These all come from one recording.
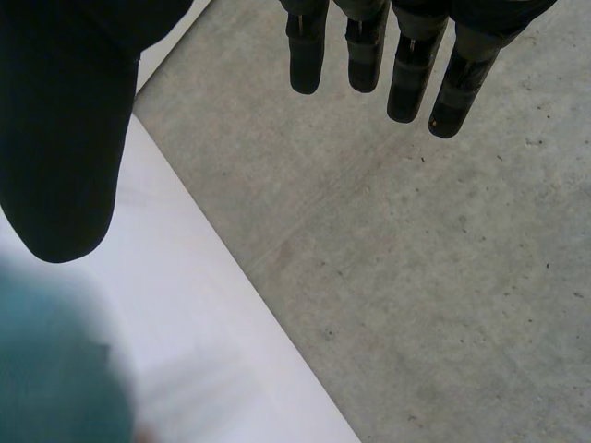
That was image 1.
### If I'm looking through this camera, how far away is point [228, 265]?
76.9 cm

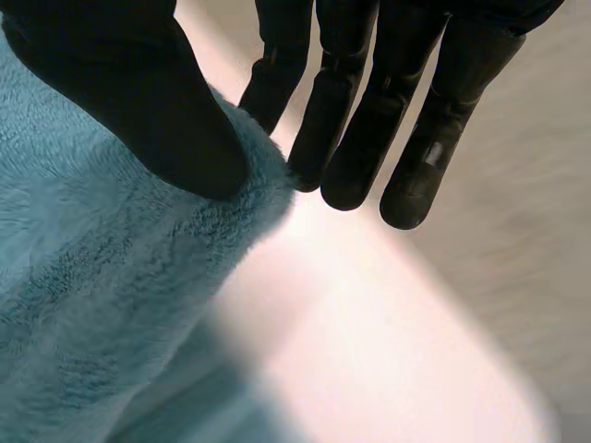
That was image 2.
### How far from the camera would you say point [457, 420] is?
44.9 cm

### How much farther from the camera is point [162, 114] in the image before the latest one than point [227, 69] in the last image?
32.6 cm

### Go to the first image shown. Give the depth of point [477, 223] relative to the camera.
62.1 cm

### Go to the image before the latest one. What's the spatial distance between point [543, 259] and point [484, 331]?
15.0 cm

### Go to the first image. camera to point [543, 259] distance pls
57.8 cm

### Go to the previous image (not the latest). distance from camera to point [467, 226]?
62.7 cm

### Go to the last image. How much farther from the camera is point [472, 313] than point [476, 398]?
8.5 cm

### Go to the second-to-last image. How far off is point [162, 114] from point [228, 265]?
45.1 cm

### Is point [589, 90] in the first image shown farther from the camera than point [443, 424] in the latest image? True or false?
true

